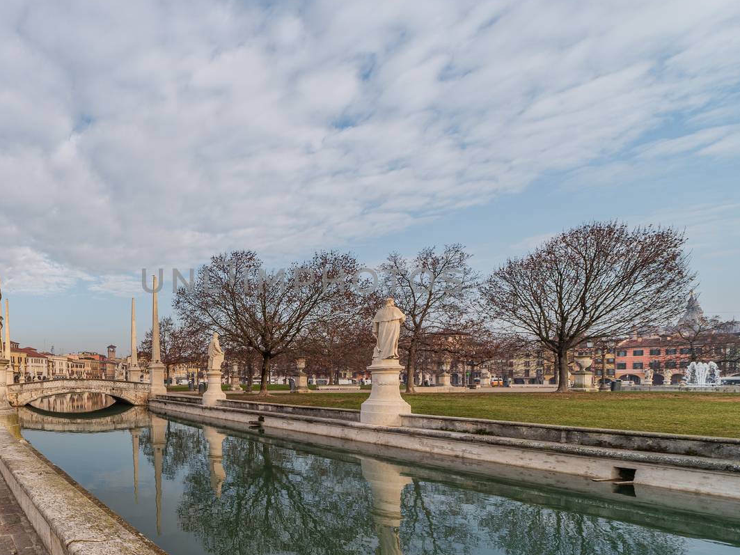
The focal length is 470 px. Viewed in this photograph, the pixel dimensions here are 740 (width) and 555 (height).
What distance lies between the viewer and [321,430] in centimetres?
1636

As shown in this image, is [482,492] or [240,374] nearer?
[482,492]

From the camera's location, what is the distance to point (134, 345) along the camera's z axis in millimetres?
37459

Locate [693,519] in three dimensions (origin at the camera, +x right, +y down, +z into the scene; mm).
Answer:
(4748, 3653, 7965)

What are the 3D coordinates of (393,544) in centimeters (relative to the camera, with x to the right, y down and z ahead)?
(29, 386, 696)

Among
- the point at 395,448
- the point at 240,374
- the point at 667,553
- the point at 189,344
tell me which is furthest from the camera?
the point at 240,374

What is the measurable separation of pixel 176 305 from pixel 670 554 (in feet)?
111

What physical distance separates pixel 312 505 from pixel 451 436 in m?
4.63

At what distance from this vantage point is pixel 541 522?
25.9ft

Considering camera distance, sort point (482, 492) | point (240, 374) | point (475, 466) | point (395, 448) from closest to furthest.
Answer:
point (482, 492) → point (475, 466) → point (395, 448) → point (240, 374)

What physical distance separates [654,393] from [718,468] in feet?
75.3

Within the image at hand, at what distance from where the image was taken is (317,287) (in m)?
32.5

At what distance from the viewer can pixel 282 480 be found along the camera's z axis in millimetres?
10981

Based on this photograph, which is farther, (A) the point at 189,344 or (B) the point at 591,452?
(A) the point at 189,344

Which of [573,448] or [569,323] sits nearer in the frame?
[573,448]

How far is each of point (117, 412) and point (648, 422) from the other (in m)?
30.0

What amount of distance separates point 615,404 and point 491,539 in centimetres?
1537

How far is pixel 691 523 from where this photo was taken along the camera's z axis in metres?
7.82

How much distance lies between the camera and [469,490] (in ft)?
31.7

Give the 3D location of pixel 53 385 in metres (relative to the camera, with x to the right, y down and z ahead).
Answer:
(-22.29, 7.67, 30.45)

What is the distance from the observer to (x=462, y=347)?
34253 millimetres

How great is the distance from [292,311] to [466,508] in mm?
25024

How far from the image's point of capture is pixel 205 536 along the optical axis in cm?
741
